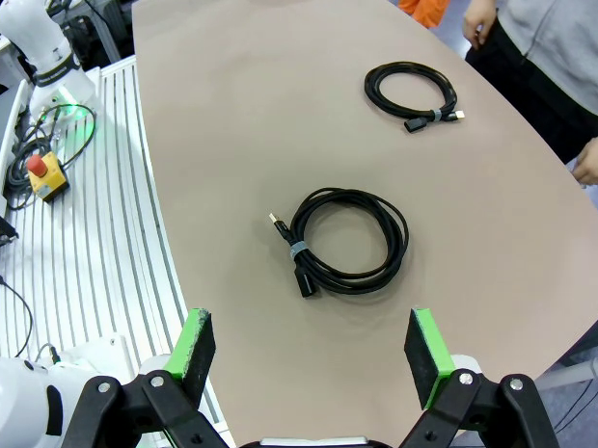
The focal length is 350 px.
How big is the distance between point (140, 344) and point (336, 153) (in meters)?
0.412

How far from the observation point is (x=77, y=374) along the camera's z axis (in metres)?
0.376

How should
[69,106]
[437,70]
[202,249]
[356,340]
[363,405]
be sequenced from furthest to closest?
1. [69,106]
2. [437,70]
3. [202,249]
4. [356,340]
5. [363,405]

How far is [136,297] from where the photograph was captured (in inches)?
20.63

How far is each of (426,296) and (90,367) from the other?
49.4 cm

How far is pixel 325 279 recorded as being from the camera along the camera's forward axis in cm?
35.8

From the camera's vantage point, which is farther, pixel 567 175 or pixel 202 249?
pixel 567 175

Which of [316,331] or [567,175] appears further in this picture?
[567,175]

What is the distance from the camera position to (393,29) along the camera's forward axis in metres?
0.634

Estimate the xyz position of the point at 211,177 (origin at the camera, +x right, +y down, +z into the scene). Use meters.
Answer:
(-0.116, -0.062, 0.453)

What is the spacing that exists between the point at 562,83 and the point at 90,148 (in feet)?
3.407

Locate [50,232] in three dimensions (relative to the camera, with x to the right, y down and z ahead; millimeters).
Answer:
(-519, 16, 598)

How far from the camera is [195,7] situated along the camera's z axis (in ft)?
2.397

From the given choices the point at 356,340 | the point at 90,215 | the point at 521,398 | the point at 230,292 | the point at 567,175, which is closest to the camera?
the point at 521,398

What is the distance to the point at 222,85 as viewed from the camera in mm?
551

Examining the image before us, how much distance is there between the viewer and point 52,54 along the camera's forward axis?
2.044 feet

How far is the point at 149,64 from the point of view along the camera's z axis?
60.8 centimetres

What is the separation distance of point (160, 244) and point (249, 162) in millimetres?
236

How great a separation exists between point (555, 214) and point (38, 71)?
1119 millimetres

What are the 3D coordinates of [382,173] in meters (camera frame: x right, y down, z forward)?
(0.109, -0.066, 0.445)

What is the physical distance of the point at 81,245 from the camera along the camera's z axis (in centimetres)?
57.9

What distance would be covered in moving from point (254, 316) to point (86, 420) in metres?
0.287
